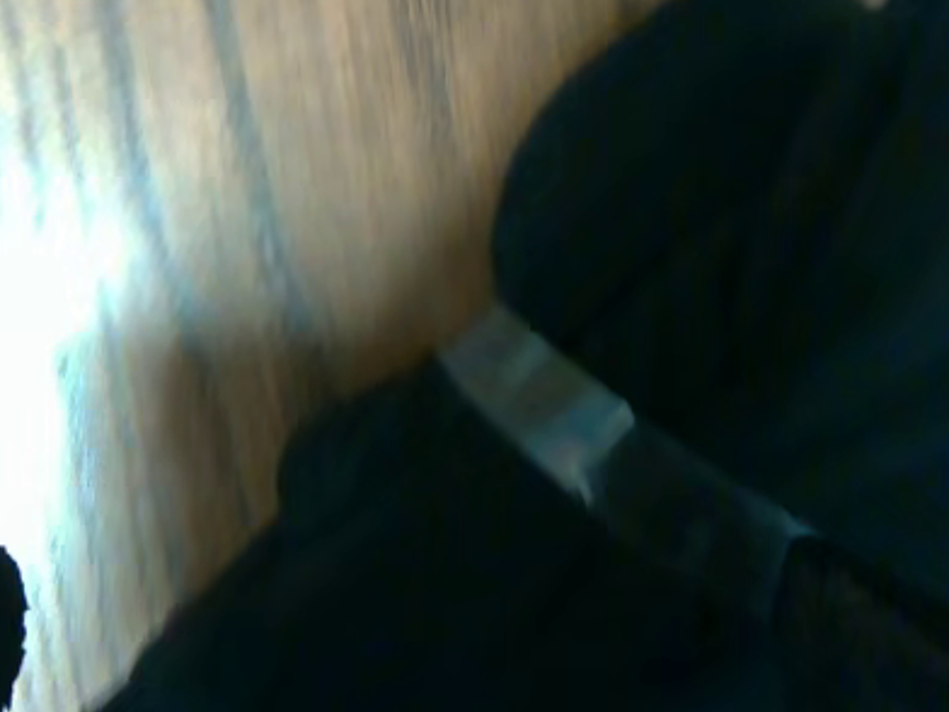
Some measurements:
**Please estimate how far the black garment at (824, 240) lies ahead of the gripper tips along its pointing axis. I need it in centimeters.**
2.3 centimeters

**The black garment at (824, 240) left of the gripper? Answer yes or no.**
No

